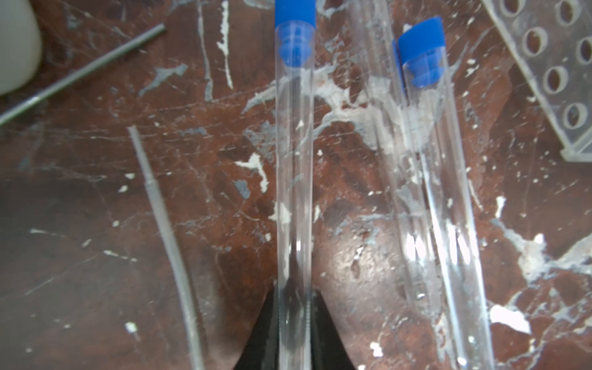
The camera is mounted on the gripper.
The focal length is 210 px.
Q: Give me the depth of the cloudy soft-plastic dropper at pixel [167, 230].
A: Approximately 9.1 centimeters.
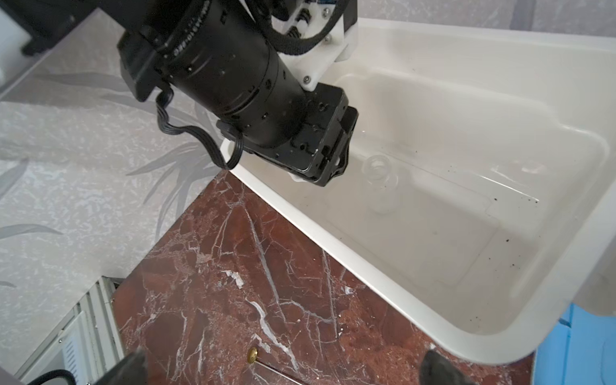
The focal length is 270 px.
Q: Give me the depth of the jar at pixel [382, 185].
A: Approximately 42.4 centimeters.
